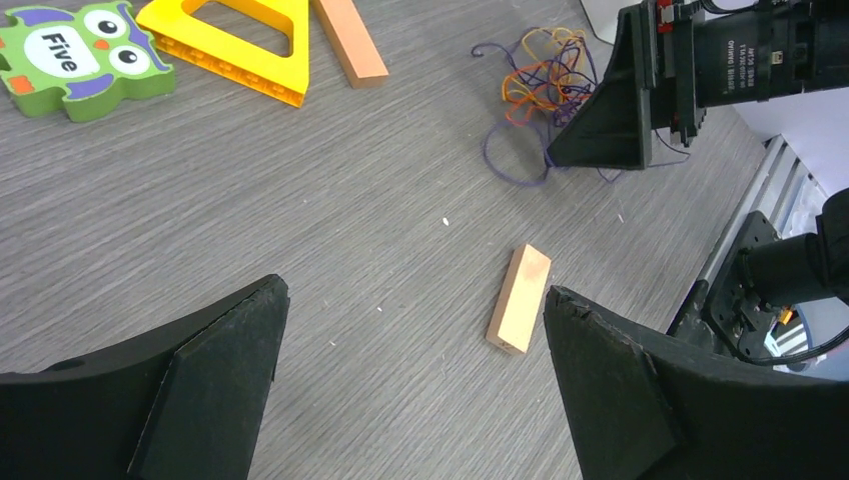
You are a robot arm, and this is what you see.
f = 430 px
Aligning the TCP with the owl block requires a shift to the left.
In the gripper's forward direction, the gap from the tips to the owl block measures 121 mm.
